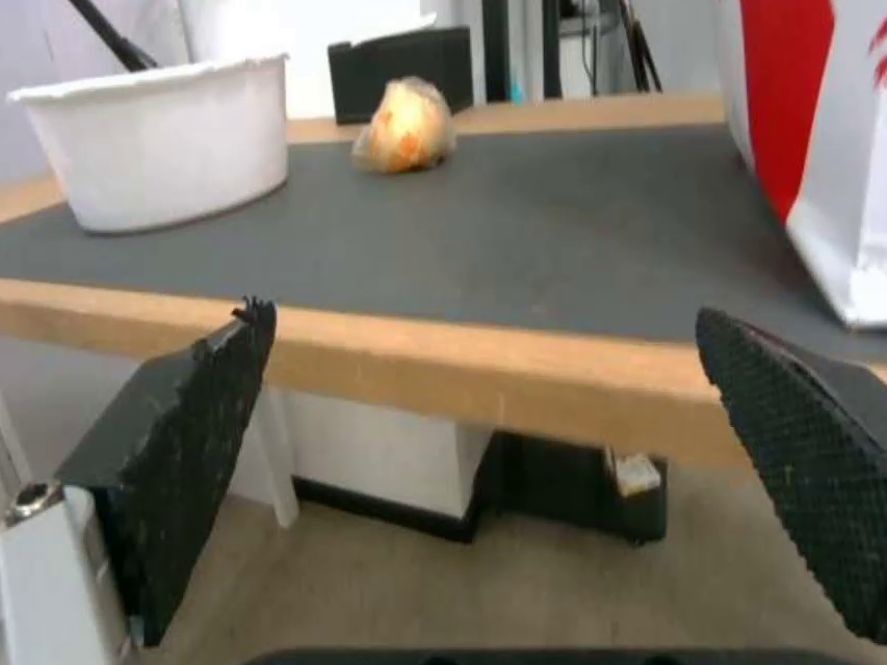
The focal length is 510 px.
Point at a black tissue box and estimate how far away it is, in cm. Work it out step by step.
Position in the image: (436, 55)
Endpoints: (332, 83), (470, 68)
Size in the image = √((470 − 332)² + (83 − 68)²) = 139 px
True size ≈ 22.0 cm
Depth = focal length × true size ÷ size in the image = 510 × 22.0 ÷ 139 = 80.7 cm
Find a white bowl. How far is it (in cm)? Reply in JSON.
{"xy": [152, 149], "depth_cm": 40.2}
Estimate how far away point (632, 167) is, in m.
0.430
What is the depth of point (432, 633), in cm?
109.4
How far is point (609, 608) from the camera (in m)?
1.091
